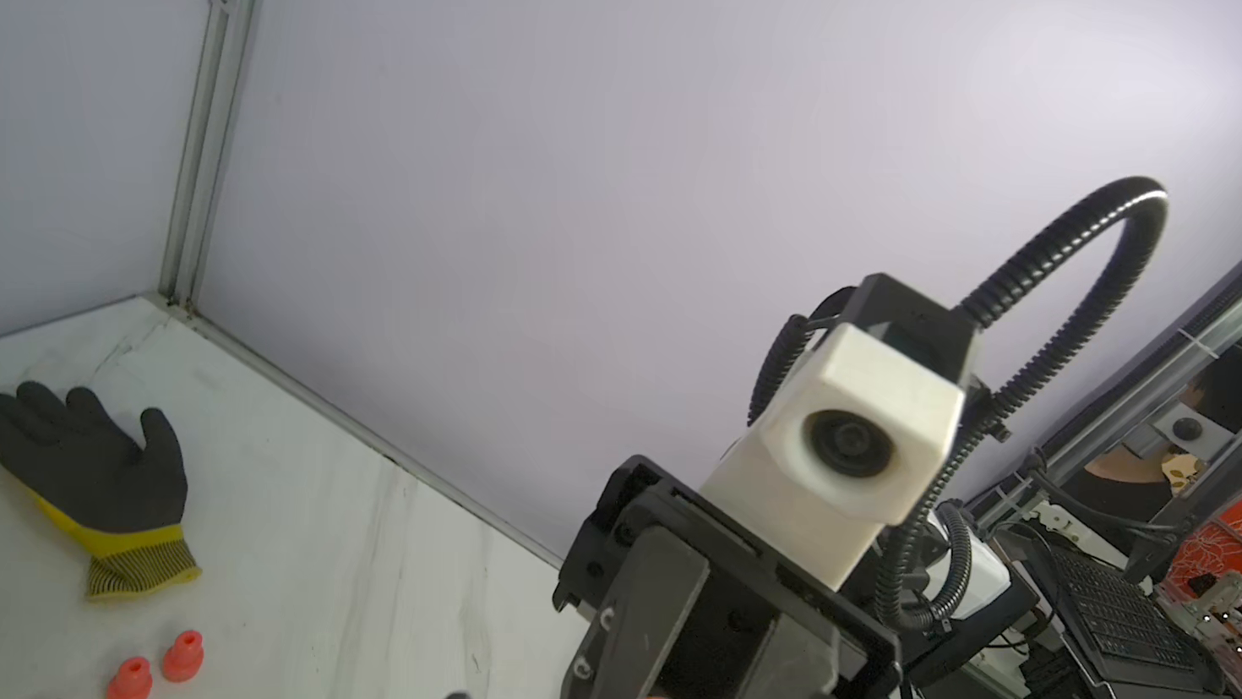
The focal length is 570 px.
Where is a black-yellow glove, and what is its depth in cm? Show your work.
Pixel: (110, 492)
Endpoints: (46, 388), (178, 582)
Apparent size = √((178 − 46)² + (582 − 388)²) = 235 px
Actual size ≈ 22.8 cm
Distance = focal length × actual size / apparent size = 570 × 22.8 / 235 = 55.3 cm
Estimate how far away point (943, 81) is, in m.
0.544
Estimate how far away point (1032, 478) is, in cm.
65.5
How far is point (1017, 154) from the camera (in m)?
0.558
